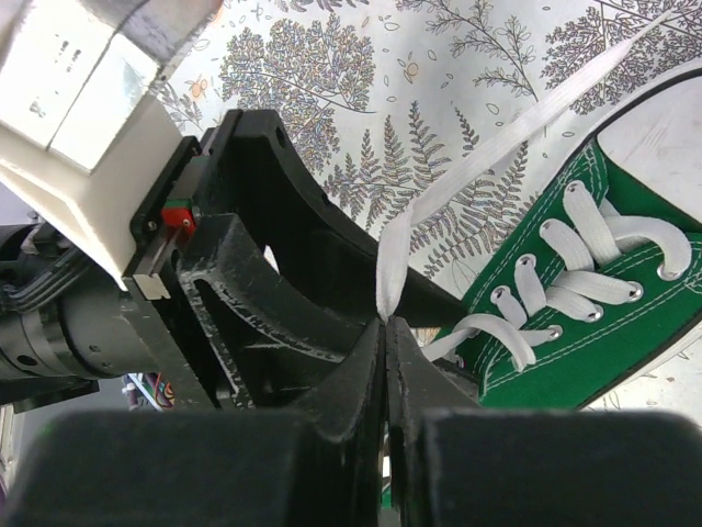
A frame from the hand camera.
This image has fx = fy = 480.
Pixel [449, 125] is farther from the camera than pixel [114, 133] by 16.0cm.
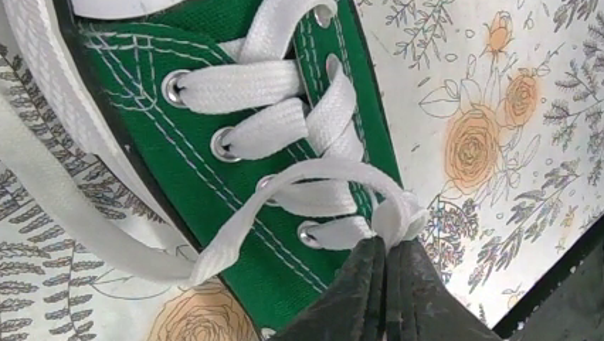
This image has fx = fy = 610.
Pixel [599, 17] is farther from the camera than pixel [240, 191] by 16.1cm.
